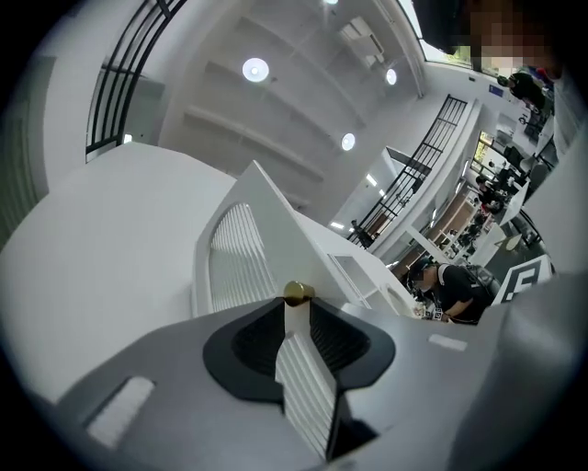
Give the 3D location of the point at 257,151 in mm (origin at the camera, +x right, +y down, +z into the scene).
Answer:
(-1128, -2430, 3719)

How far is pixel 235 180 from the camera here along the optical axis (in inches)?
60.06

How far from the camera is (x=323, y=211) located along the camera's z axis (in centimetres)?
588.7

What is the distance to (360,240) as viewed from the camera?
4469 mm

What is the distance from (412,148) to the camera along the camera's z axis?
12.118 feet

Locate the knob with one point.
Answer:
[297,293]

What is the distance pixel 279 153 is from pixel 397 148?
4.41 m

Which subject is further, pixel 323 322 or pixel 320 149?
pixel 320 149

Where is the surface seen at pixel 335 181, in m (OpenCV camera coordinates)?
(1.605, -2.031, 5.220)

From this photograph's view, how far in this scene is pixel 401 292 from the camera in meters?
1.70

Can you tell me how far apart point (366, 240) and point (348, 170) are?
2.82 m

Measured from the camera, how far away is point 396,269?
224.07 inches

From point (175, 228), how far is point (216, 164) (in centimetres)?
387.3

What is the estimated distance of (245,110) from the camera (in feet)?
9.42

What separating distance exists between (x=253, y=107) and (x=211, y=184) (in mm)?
3399

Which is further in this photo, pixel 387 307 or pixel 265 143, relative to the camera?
pixel 265 143

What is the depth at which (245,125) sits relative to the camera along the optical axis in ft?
10.27

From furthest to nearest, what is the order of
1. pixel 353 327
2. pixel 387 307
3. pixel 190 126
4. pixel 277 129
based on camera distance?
pixel 277 129 → pixel 190 126 → pixel 387 307 → pixel 353 327
